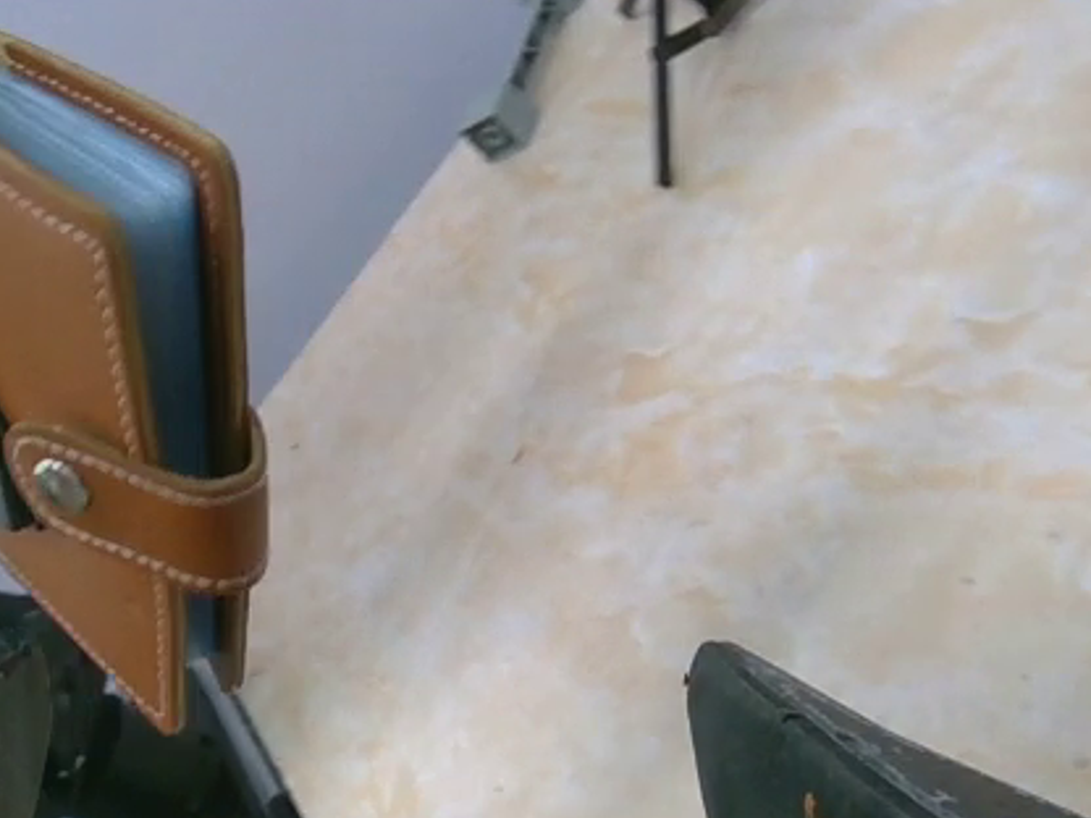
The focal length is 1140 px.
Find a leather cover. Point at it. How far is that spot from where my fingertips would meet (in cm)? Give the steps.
Where the fingertips would meet: pixel (358, 670), depth: about 14.9 cm
Leather cover: pixel (161, 544), depth: about 17.2 cm
Forward = object depth - fingertip depth = 17.2 - 14.9 = 2.3 cm
Right of the fingertips: about -3.0 cm
Down from the fingertips: about -1.6 cm
Distance = sqrt(forward^2 + right^2 + down^2) = sqrt(2.3^2 + (-3.0)^2 + (-1.6)^2) = 4.1 cm
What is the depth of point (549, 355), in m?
0.549
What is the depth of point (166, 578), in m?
0.177
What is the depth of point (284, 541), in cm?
64.8
